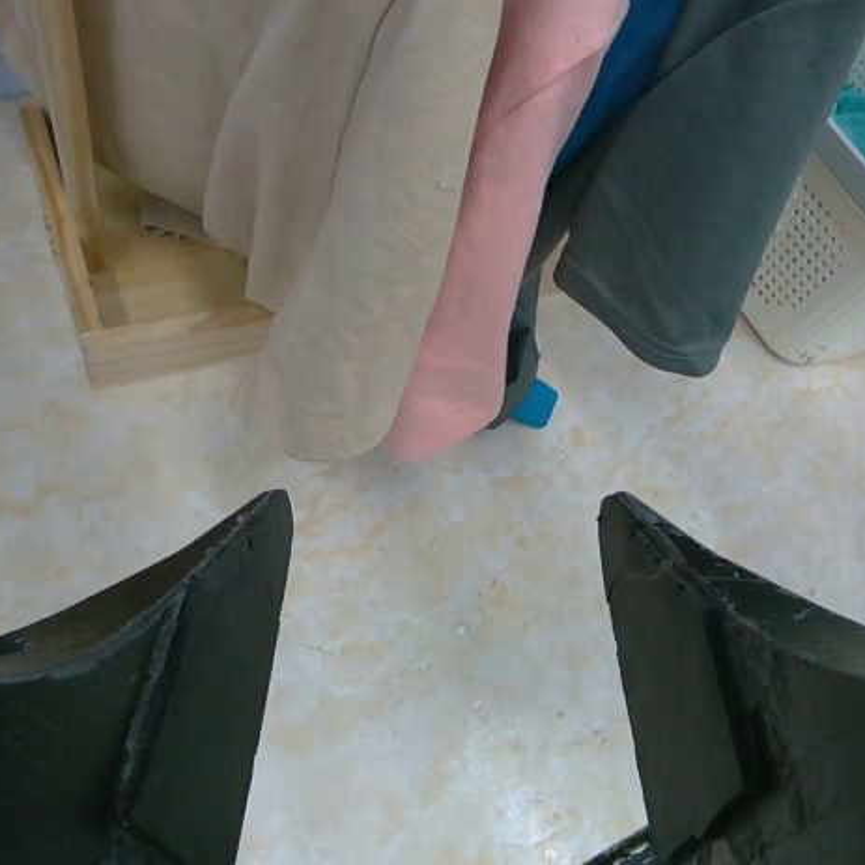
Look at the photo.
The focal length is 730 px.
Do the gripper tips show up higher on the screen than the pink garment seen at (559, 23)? No.
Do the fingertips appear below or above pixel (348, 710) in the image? Above.
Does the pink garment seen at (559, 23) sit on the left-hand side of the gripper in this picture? No.
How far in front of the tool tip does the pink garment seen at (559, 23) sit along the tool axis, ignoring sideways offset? 0.159 m.
